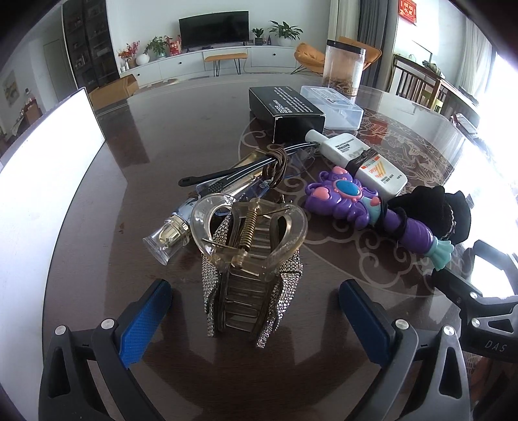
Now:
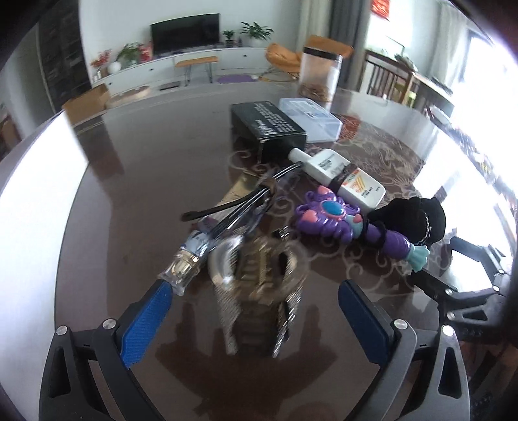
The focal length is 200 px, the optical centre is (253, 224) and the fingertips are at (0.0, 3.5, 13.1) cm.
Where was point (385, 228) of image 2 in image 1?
[405, 215]
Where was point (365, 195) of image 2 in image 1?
[385, 181]
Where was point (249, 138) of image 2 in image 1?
[266, 119]
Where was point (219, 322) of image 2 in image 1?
[203, 299]
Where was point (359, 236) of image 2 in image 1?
[376, 221]
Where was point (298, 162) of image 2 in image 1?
[314, 142]
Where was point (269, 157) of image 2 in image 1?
[284, 138]
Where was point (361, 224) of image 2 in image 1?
[379, 208]
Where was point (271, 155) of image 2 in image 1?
[287, 137]
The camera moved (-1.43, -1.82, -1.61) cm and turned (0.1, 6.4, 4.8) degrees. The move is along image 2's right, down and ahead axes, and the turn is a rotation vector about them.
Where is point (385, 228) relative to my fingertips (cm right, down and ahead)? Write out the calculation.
Match in image 1: (405, 215)
Lens distortion: too large to triangulate
Depth ≈ 14.1 cm
Right of the camera ≈ 11.0 cm
Down from the camera ≈ 0.3 cm
From the fingertips = (right, down, depth) - fingertips = (11.0, 0.3, 14.1) - (0.0, 3.5, 13.1) = (11.0, -3.2, 1.0) cm
Between the fingers? no
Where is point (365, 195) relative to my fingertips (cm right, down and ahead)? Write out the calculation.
Match in image 1: (385, 181)
Lens distortion: too large to triangulate
Depth ≈ 17.6 cm
Right of the camera ≈ 11.2 cm
Down from the camera ≈ -2.9 cm
From the fingertips = (right, down, depth) - fingertips = (11.2, -2.9, 17.6) - (0.0, 3.5, 13.1) = (11.2, -6.4, 4.5) cm
Between the fingers? no
